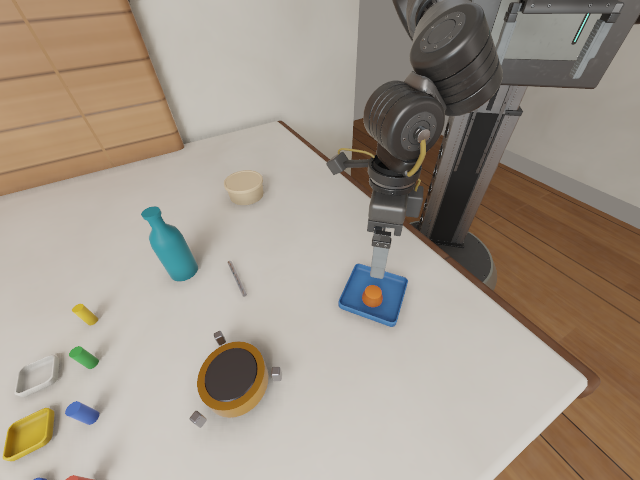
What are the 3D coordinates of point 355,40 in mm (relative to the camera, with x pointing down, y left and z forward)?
(-888, -158, 1269)

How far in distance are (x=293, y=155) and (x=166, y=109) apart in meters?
0.47

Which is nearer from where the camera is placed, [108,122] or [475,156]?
[108,122]

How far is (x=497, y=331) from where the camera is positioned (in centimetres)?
54.1

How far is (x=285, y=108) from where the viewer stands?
1.29 m

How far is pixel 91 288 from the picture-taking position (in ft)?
2.11

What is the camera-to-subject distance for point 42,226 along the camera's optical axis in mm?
806

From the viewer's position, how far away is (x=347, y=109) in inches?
57.59

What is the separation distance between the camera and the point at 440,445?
1.372 ft

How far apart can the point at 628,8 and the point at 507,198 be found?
5.402 ft

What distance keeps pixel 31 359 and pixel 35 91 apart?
2.512 ft

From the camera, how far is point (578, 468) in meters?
0.99

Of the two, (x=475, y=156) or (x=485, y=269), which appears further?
(x=485, y=269)

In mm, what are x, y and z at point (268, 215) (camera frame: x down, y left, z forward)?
(-70, 146, 809)

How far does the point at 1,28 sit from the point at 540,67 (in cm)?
136.8

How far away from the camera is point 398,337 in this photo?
539mm

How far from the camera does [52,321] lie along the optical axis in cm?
58.6

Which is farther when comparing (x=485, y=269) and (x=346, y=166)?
(x=485, y=269)

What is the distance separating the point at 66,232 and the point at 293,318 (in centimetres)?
70.1

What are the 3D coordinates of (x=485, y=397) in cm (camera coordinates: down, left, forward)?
(25.5, -26.8, 46.1)

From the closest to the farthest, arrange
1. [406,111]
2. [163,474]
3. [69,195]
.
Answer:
[406,111]
[163,474]
[69,195]

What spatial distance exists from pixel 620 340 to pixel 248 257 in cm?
172.1

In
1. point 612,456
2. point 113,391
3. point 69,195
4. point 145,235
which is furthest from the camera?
point 612,456
